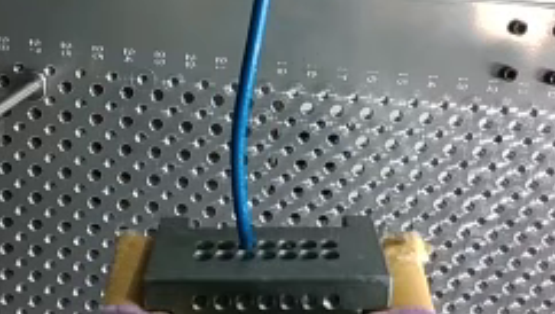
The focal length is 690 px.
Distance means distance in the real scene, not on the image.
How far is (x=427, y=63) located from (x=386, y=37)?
0.033 m

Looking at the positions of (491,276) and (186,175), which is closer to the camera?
(186,175)

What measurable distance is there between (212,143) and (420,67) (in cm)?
14.8

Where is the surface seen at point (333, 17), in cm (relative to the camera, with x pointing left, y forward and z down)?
(-3.6, 44.6, -9.0)

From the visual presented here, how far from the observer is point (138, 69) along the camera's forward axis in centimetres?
45.3

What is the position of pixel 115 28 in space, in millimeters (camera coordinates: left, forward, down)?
(104, 444, -83)

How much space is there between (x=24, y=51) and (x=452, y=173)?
30.0cm

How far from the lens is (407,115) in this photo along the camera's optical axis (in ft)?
1.536

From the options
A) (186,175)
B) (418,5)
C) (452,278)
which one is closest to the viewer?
(418,5)

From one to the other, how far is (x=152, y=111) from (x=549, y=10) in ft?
0.873

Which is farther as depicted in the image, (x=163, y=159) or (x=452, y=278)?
(x=452, y=278)

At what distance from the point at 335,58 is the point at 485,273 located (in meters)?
0.195

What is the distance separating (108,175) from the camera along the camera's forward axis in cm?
47.5

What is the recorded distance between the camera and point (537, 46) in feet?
1.497

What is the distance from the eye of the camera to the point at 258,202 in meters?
0.488

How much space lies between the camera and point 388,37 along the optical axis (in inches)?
17.78

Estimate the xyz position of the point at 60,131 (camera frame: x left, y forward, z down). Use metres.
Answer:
(0.147, 0.463, -0.017)

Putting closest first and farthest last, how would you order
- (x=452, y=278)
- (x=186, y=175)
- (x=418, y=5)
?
1. (x=418, y=5)
2. (x=186, y=175)
3. (x=452, y=278)

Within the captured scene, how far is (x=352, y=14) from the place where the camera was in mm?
446

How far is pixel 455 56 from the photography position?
45.7 centimetres

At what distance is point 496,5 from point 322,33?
4.42 inches

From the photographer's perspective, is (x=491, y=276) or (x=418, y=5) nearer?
(x=418, y=5)

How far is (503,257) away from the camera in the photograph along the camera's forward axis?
1.655 feet
